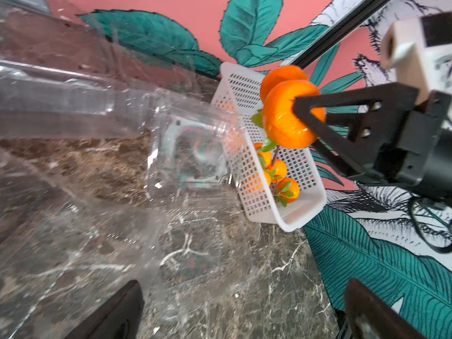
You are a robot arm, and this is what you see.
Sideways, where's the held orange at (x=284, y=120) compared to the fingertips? 0.038 m right.
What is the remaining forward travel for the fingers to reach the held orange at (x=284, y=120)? 0.124 m.
